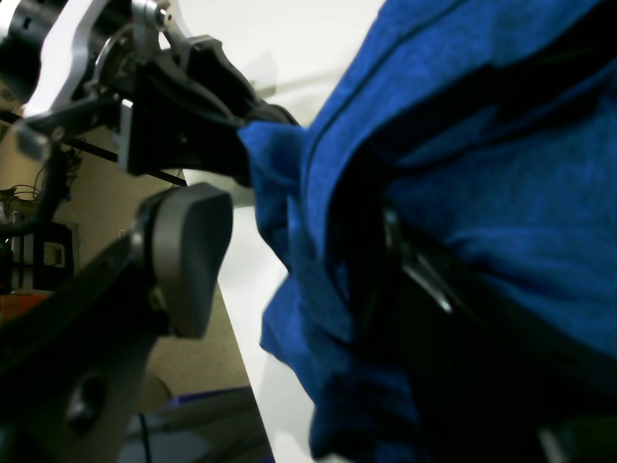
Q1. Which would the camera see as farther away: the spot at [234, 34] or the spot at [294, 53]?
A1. the spot at [234, 34]

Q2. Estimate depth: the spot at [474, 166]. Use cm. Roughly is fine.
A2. 11 centimetres

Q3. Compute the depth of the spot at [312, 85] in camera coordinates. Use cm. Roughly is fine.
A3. 21 centimetres

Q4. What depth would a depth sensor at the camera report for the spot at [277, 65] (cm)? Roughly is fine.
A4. 23 centimetres

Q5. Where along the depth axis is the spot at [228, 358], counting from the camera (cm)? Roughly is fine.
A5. 106 centimetres

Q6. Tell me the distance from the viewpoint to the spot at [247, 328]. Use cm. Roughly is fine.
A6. 21 centimetres

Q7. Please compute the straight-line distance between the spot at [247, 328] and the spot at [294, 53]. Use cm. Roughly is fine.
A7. 17 centimetres

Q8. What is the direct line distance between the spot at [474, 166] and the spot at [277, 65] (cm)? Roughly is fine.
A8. 17 centimetres

